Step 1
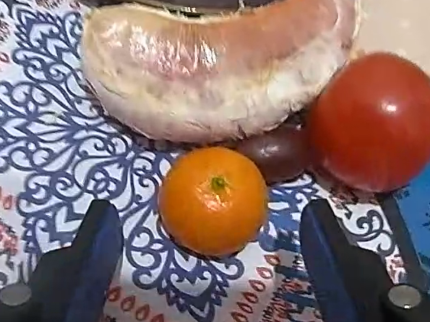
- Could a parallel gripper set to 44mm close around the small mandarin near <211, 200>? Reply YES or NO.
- YES
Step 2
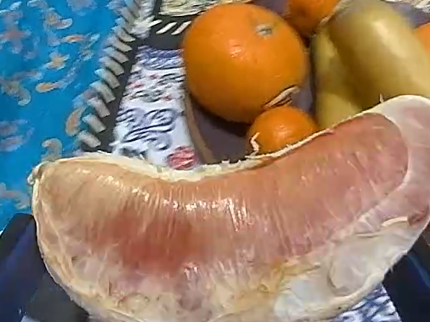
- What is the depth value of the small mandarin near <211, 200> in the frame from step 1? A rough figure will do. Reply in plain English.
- Depth: 126mm.
